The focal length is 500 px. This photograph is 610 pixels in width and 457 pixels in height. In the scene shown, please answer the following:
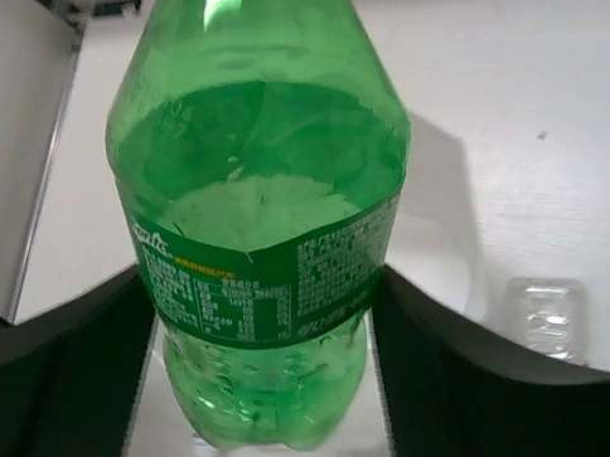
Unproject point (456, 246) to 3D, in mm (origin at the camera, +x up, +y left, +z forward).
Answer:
(-18, -156, 516)

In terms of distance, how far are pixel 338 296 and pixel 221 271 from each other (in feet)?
0.099

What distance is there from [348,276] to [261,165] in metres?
0.036

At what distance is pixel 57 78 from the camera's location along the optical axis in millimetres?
864

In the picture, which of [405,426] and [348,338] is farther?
[348,338]

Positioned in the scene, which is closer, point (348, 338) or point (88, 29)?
point (348, 338)

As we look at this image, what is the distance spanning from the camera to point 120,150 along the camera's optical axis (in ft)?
0.337

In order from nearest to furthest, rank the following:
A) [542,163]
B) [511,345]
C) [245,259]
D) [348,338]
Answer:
[511,345] → [245,259] → [348,338] → [542,163]

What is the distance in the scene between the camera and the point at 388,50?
22.82 inches

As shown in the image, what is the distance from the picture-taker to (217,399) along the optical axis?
0.473 ft

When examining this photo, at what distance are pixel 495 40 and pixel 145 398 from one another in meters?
0.602

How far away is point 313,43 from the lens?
9.4 centimetres

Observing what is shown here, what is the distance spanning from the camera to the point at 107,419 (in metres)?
0.108

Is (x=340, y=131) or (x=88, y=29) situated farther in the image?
(x=88, y=29)

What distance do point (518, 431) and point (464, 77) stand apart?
54.1cm

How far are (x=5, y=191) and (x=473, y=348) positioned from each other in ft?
2.955

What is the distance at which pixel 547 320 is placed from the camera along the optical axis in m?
0.474

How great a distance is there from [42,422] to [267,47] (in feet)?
0.250

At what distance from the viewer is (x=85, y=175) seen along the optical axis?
0.749 metres

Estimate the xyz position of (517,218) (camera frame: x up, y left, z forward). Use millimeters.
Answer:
(10, -211, 499)

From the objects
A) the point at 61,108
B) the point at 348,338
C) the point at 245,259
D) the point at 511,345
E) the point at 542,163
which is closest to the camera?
the point at 511,345

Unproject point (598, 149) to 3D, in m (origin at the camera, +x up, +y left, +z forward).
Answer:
(0.077, -0.281, 0.480)

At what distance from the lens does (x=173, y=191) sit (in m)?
0.101
